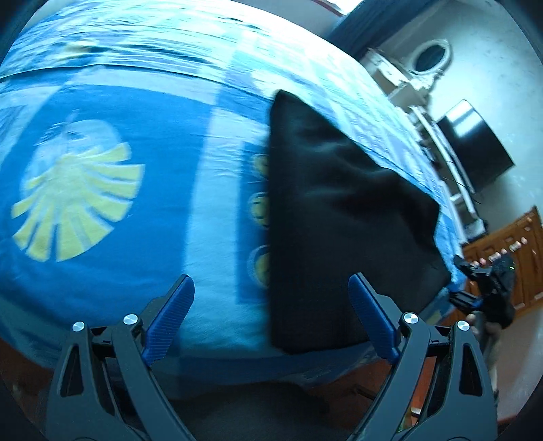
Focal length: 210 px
### please estimate depth for the surface at [186, 160]
about 6.4 in

### Give the depth of the surface at [253, 250] relative to the camera.
about 6.2 in

### Depth estimate for the surface at [186, 372], please.
about 3.9 in

### Can you see whether the surface at [195, 233] or the surface at [164, 119] is farther from the camera?
the surface at [164, 119]

### Range to the surface at [165, 230]?
about 5.2 in

### How much is the distance from the surface at [186, 160] to the surface at [195, 233]?
about 2.6 in

